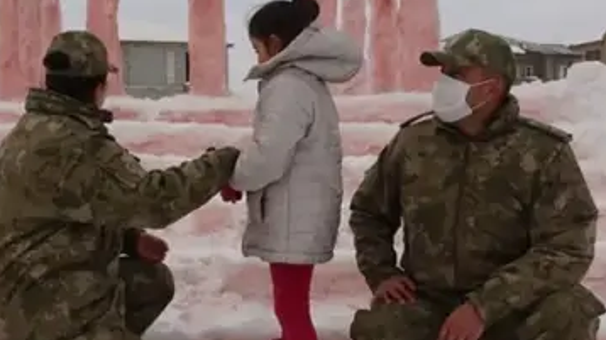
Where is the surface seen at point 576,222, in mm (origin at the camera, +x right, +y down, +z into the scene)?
(838, 162, 3065)

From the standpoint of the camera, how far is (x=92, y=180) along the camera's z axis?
9.73ft

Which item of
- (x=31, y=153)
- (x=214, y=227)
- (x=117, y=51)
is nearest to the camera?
(x=31, y=153)

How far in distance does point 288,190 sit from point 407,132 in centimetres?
49

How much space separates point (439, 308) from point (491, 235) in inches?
11.4

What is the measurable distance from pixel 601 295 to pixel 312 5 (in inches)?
85.6

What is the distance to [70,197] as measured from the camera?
2.96 m

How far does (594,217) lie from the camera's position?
10.1 feet

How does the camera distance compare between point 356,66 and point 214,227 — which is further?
point 214,227

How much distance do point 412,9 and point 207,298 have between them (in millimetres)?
8047

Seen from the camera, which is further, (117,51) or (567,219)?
(117,51)

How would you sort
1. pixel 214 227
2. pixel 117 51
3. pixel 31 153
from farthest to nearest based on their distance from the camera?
pixel 117 51
pixel 214 227
pixel 31 153

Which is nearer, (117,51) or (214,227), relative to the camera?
(214,227)

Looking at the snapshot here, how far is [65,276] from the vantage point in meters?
3.00

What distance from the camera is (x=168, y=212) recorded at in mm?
3007

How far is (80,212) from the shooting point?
298 cm

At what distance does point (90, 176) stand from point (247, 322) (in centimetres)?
117

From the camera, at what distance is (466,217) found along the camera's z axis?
319 cm

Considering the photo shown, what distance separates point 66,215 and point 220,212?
205cm

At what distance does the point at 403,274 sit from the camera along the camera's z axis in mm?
3310

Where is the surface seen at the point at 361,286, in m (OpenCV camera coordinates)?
(0.26, 0.52, 4.36)

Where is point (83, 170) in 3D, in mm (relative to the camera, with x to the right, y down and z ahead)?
(-675, 0, 2963)

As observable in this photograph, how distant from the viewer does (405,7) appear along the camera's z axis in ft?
38.4
